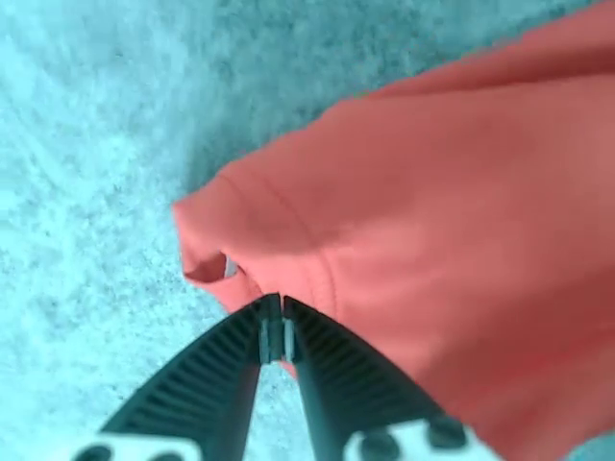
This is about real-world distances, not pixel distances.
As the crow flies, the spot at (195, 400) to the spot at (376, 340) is 89 mm.
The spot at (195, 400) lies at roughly 88 mm from the camera.
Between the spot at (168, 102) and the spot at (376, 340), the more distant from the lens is the spot at (376, 340).
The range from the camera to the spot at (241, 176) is 142 mm.
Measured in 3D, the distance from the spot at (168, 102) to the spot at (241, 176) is 33 mm.
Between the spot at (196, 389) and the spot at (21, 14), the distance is 124 mm.
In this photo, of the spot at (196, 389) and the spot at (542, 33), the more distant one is the spot at (542, 33).
